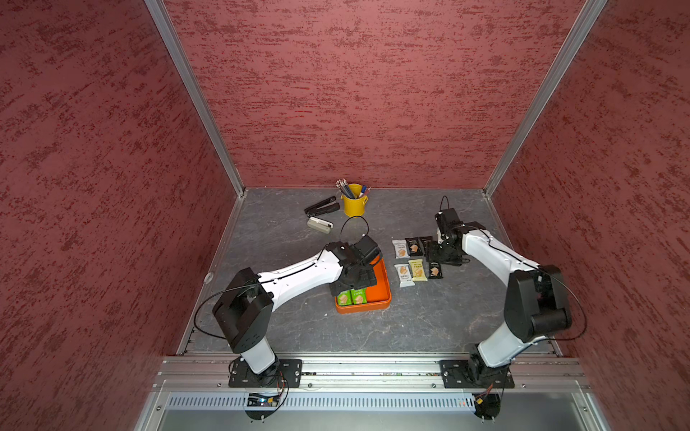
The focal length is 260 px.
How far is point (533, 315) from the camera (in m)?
0.463
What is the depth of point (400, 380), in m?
0.746
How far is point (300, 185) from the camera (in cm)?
126.9
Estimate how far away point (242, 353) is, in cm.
47.5
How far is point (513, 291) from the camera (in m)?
0.484
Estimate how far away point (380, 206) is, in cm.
117.2
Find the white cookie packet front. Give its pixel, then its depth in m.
(403, 273), 0.947 m
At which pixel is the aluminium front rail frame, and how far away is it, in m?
(352, 393), 0.768 m
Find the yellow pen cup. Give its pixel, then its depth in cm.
(354, 206), 109.9 cm
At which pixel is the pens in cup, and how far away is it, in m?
(341, 184), 1.013 m
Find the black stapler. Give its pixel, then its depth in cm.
(330, 204), 114.2 cm
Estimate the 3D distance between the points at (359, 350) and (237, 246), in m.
0.614
